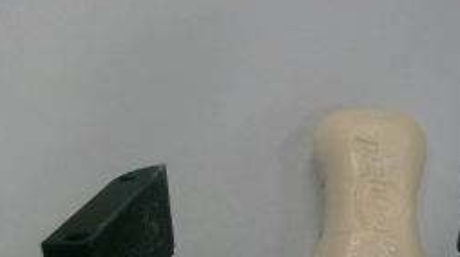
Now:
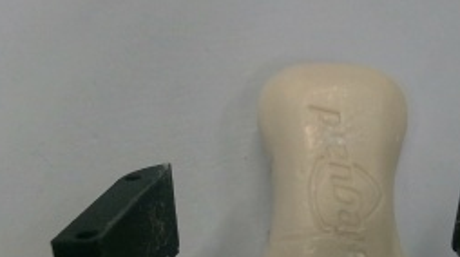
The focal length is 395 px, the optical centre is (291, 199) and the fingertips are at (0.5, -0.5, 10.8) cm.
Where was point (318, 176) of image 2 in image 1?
[361, 188]
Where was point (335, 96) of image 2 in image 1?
[375, 132]
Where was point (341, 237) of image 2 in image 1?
[378, 234]
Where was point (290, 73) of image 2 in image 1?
[339, 114]
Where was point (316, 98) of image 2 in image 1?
[360, 133]
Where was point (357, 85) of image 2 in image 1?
[392, 125]
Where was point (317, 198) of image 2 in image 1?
[361, 204]
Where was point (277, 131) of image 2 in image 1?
[331, 155]
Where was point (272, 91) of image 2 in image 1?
[326, 126]
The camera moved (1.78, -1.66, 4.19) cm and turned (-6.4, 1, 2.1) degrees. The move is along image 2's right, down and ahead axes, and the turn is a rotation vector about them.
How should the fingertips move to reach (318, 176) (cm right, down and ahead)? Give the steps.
Match in image 1: (361, 188)
Lens distortion: small
Without the rotation = (361, 188) rotated by (6.4, -1, -2.1) degrees = (353, 141)
Shift in x = 353 − 318 = 35 px
Pixels from centre = 353 − 291 = 62 px
Depth = (focal length × move right − pixels from centre × move ahead) / shift = (395 × 1.78 − 62 × 4.19) / 35 = (703.1 − 259.78) / 35 = 443.32 / 35 = 12.7 cm
Right of the camera = (x − centre x) × depth / focal length = (318 − 291) × 12.7 / 395 = 0.9 cm
Down from the camera = (y − centre y) × depth / focal length = (176 − 199) × 12.7 / 395 = -0.7 cm
From the fingertips = (right, down, depth) − fingertips = (0.9, -0.7, 12.7) − (0.5, -0.5, 10.8) = (0.4, -0.2, 1.9) cm
If I closed now, would that point be between the fingertips? no
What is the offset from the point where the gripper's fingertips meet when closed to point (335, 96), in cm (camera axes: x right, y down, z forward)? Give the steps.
Match in image 1: (375, 132)
Lens distortion: small
Without the rotation = (375, 132) rotated by (6.4, -1, -2.1) degrees = (367, 83)
Shift in x = 367 − 335 = 32 px
Pixels from centre = 367 − 291 = 76 px
Depth = (focal length × move right − pixels from centre × move ahead) / shift = (395 × 1.78 − 76 × 4.19) / 32 = (703.1 − 318.44) / 32 = 384.66 / 32 = 12.0 cm
Right of the camera = (x − centre x) × depth / focal length = (335 − 291) × 12.0 / 395 = 1.3 cm
Down from the camera = (y − centre y) × depth / focal length = (96 − 199) × 12.0 / 395 = -3.1 cm
From the fingertips = (right, down, depth) − fingertips = (1.3, -3.1, 12.0) − (0.5, -0.5, 10.8) = (0.8, -2.6, 1.2) cm
If I closed now, would that point be between the fingertips? no
